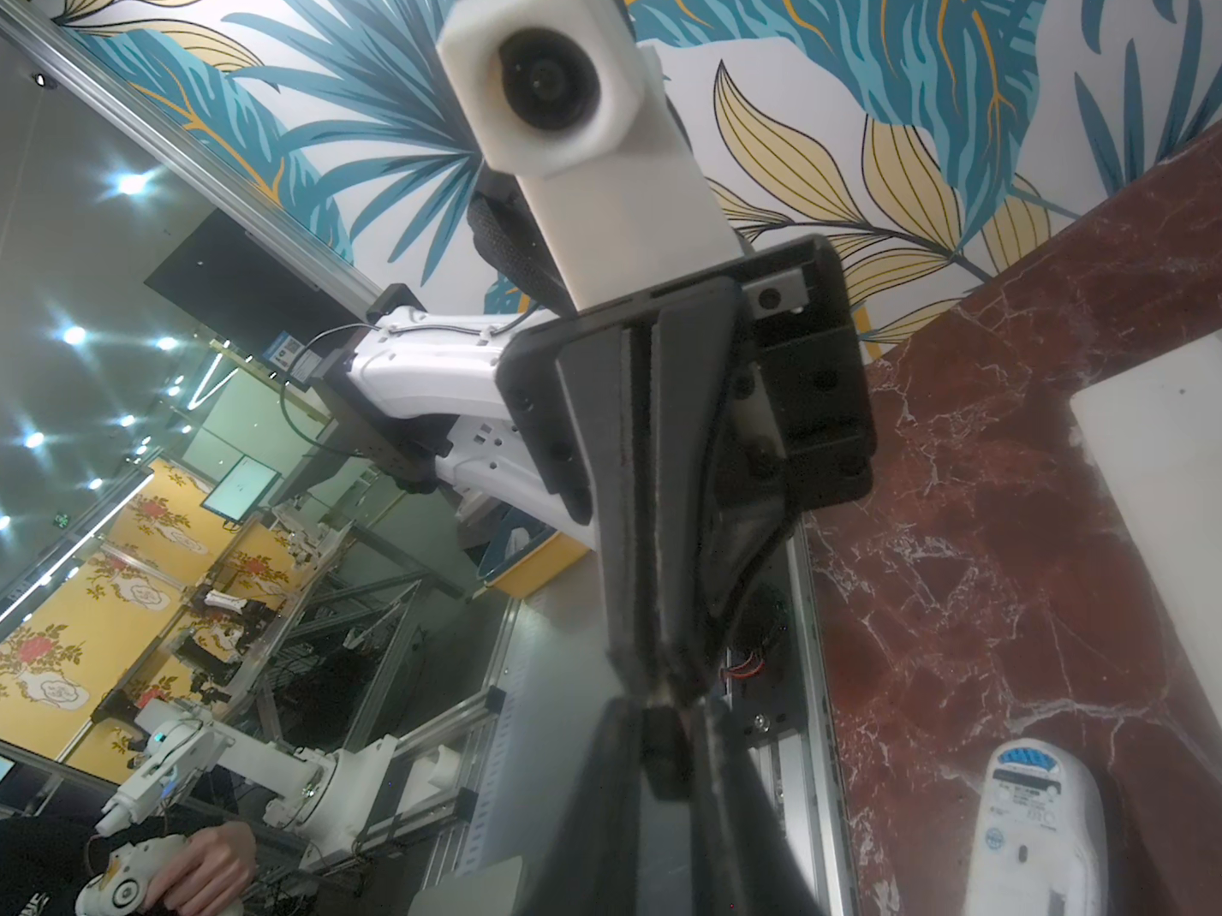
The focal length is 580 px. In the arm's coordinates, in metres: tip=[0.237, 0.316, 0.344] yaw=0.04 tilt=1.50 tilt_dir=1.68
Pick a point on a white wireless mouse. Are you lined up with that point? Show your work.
White wireless mouse: at (1031, 835)
Spot straight below the gripper: (666, 727)
Gap right in the image ≈ -0.025 m, after correcting for the viewing angle (in raw pixels, the point is right of the landing spot)
Gap up in the image ≈ 0.089 m, after correcting for the viewing angle (in raw pixels, the point is below the landing spot)
Image right, in the arm's axes = (cos(yaw), sin(yaw)) = (cos(0.04), sin(0.04)) = (0.999, 0.040)
Image up, in the arm's axes = (-sin(yaw), cos(yaw)) = (-0.040, 0.999)
Move = gap right · image right + gap up · image up = -0.025 · (0.999, 0.040) + 0.089 · (-0.040, 0.999) = (-0.029, 0.088) m
Goal = tip + move = (0.237, 0.316) + (-0.029, 0.088) = (0.208, 0.404) m
Length of the move = √((-0.029)² + 0.088²) = 0.093 m
Lined up (within 0.02 m)? 0.093 ≥ 0.02, so no
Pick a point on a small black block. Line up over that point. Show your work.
Small black block: at (660, 751)
Spot straight below the gripper: (666, 727)
Gap right in the image ≈ 0.004 m
Gap up in the image ≈ -0.008 m
Image right, in the arm's axes = (cos(yaw), sin(yaw)) = (cos(0.04), sin(0.04)) = (0.999, 0.040)
Image up, in the arm's axes = (-sin(yaw), cos(yaw)) = (-0.040, 0.999)
Move = gap right · image right + gap up · image up = 0.004 · (0.999, 0.040) + (-0.008) · (-0.040, 0.999) = (0.004, -0.008) m
Goal = tip + move = (0.237, 0.316) + (0.004, -0.008) = (0.241, 0.308) m
Length of the move = √(0.004² + (-0.008)²) = 0.009 m
Lined up already (within 0.02 m)? 0.009 < 0.02, so yes
